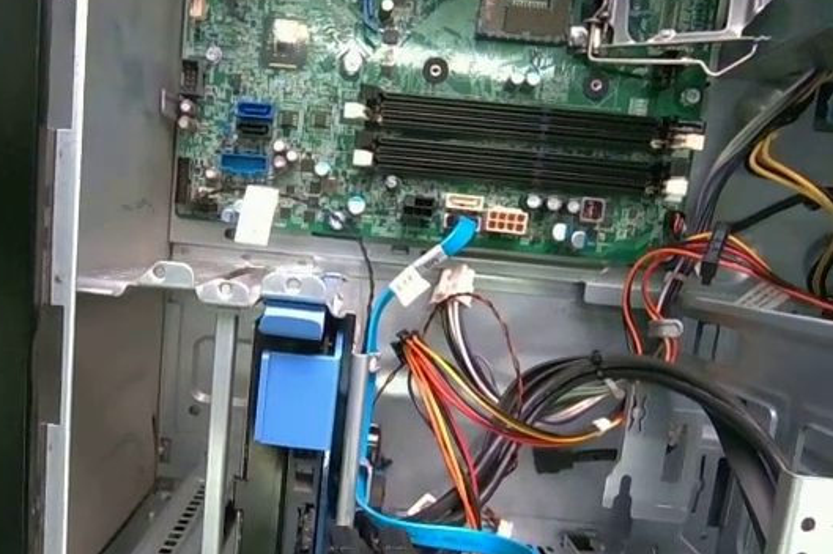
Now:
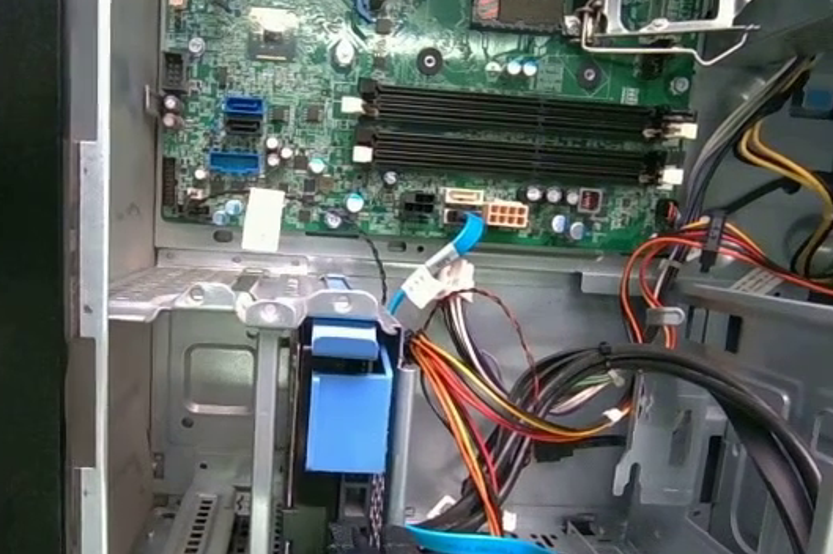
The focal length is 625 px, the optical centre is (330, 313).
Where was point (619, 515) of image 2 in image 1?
[621, 533]
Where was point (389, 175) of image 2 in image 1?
[390, 179]
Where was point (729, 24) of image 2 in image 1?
[738, 35]
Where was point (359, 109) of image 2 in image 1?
[362, 115]
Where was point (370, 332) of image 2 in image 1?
[319, 315]
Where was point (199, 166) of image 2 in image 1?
[211, 166]
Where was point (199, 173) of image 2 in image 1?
[209, 173]
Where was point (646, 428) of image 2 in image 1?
[637, 441]
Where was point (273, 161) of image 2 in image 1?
[279, 163]
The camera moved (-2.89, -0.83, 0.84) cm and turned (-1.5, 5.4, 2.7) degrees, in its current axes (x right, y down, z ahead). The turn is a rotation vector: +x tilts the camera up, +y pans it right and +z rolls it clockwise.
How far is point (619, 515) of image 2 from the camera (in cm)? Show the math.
Same point in image 1: (621, 533)
Lens distortion: small
With the camera's turn undone = (621, 533) rotated by (1.5, -5.4, -2.7) degrees = (559, 495)
Shift in x = 559 - 619 = -60 px
Pixels from centre = 559 - 330 = 229 px
Depth = (focal length * move right - pixels from centre * move ahead) / shift = (625 * (-2.89) - 229 * 0.84) / (-60) = (-1806.25 - 192.36) / (-60) = -1998.61 / (-60) = 33.3 cm
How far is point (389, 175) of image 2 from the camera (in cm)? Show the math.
Same point in image 1: (390, 179)
Lens distortion: small
With the camera's turn undone = (390, 179) rotated by (1.5, -5.4, -2.7) degrees = (324, 161)
Shift in x = 324 - 389 = -65 px
Pixels from centre = 324 - 330 = -6 px
Depth = (focal length * move right - pixels from centre * move ahead) / shift = (625 * (-2.89) - (-6) * 0.84) / (-65) = (-1806.25 - (-5.04)) / (-65) = -1801.21 / (-65) = 27.7 cm
